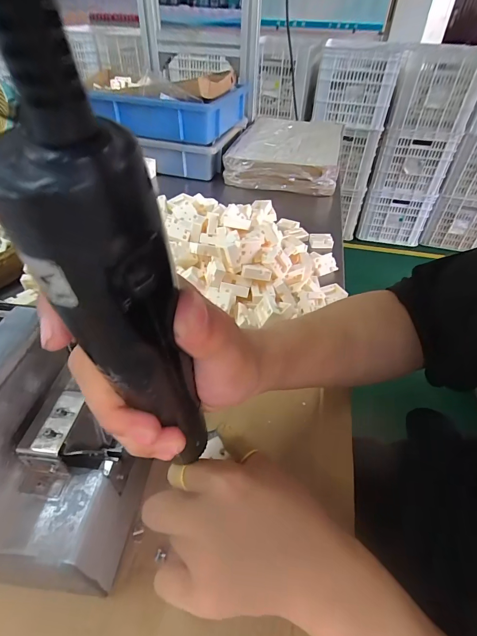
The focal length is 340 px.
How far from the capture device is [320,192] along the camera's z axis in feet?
2.379

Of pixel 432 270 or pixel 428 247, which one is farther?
pixel 428 247

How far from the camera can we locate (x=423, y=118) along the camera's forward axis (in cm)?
162.0

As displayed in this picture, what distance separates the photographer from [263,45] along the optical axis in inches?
57.80

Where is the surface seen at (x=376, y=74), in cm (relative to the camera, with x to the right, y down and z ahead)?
(60.0, -106.2, 149.1)

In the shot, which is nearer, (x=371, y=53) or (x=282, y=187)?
(x=282, y=187)

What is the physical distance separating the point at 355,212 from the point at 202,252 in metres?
1.811

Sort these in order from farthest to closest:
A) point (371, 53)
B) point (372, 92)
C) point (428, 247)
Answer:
point (428, 247)
point (372, 92)
point (371, 53)

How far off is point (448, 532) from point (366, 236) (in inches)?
77.99

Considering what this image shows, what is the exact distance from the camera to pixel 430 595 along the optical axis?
11.18 inches

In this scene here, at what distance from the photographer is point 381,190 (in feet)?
6.318

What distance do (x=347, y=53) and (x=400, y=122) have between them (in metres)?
0.423

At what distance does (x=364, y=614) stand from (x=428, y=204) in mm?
2144

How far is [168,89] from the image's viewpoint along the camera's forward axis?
678 millimetres

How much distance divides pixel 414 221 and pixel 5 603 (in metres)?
2.233

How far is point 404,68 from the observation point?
1471 millimetres

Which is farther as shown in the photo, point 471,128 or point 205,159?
point 471,128

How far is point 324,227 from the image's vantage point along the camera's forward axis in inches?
31.32

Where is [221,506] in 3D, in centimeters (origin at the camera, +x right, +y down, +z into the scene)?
(-1.0, 10.9, 19.8)

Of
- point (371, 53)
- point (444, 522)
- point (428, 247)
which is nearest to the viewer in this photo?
point (444, 522)

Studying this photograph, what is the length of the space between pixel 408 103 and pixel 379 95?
0.473 ft

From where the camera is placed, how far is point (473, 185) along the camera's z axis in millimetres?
1801

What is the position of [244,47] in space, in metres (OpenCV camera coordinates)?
(0.016, -0.689, 0.872)
